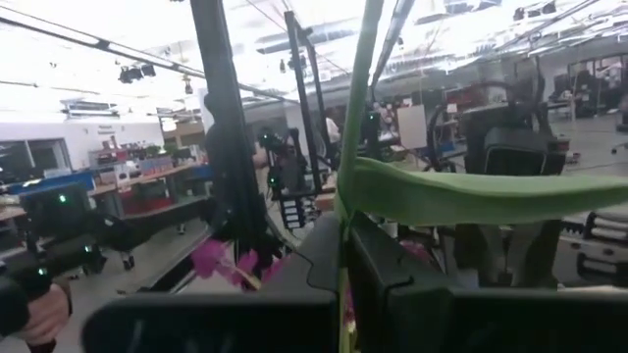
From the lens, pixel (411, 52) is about 359.7 cm away.
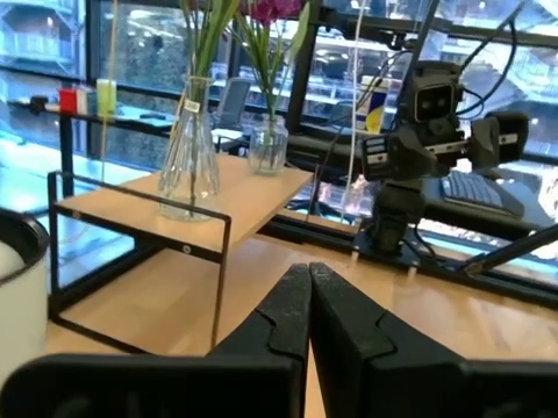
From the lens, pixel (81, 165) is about 339.5 cm away.
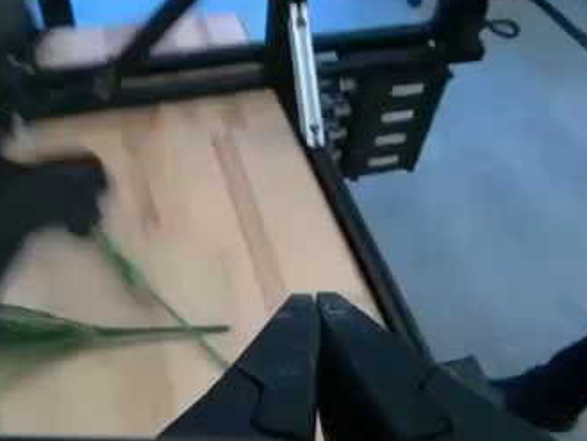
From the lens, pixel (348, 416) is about 7.8 cm away.
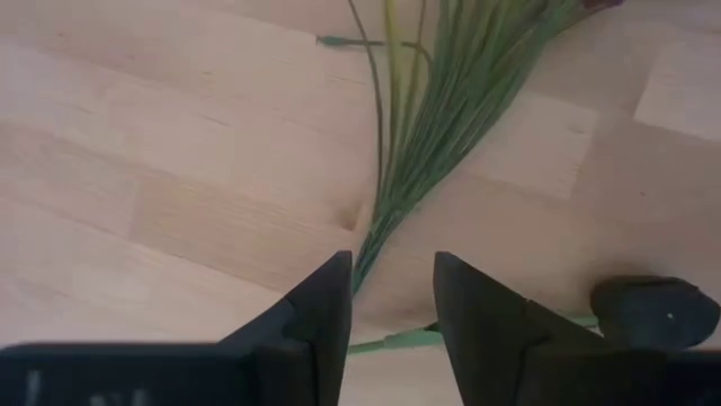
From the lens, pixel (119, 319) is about 22.9 cm away.
